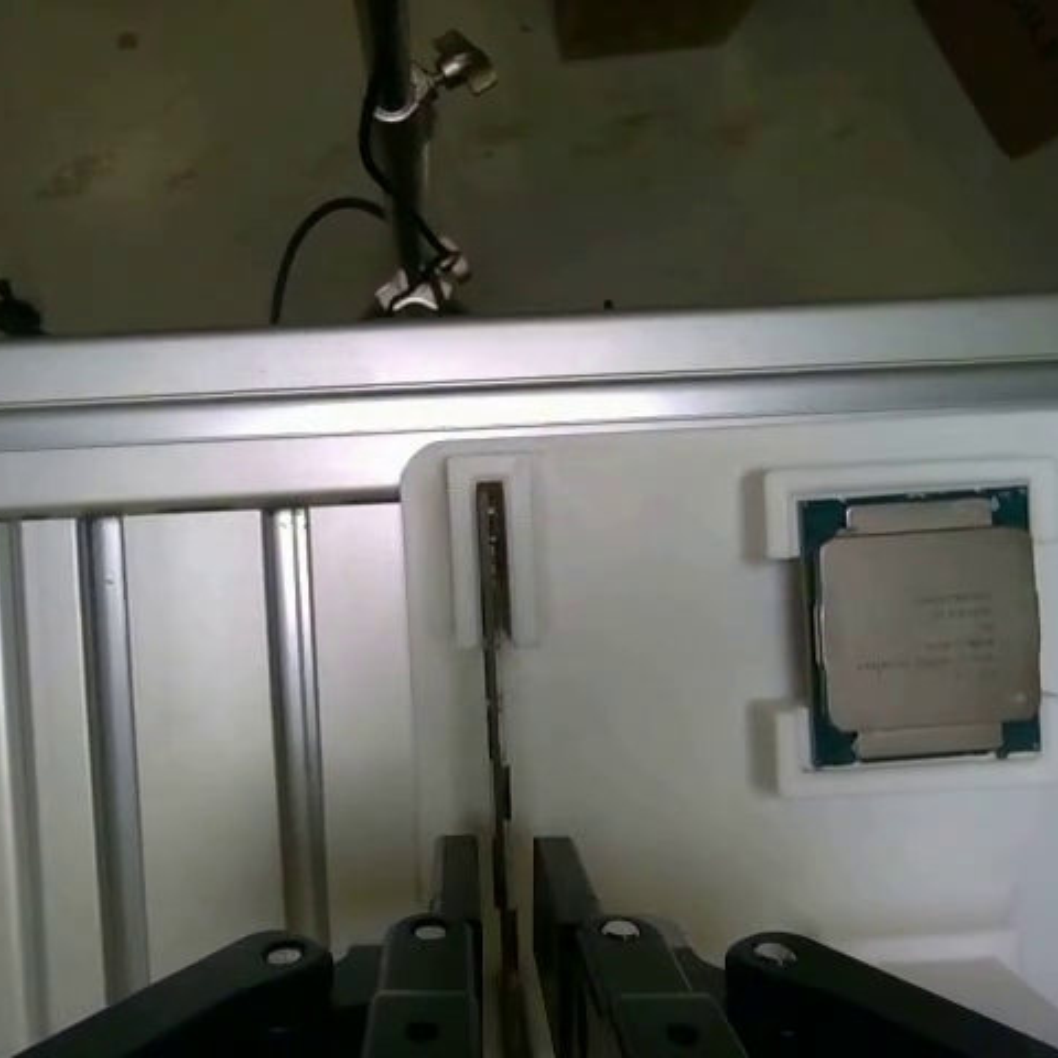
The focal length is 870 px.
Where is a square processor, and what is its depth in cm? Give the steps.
Location: (918, 583)
Opposite edges: (913, 493), (930, 757)
Apparent size = sqrt((930 - 913)^2 + (757 - 493)^2) = 265 px
True size: about 5.2 cm
Distance from the camera = focal length * true size / apparent size = 870 * 5.2 / 265 = 17.1 cm
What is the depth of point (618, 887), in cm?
17.9
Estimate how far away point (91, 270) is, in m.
1.020
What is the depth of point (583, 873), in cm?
13.2
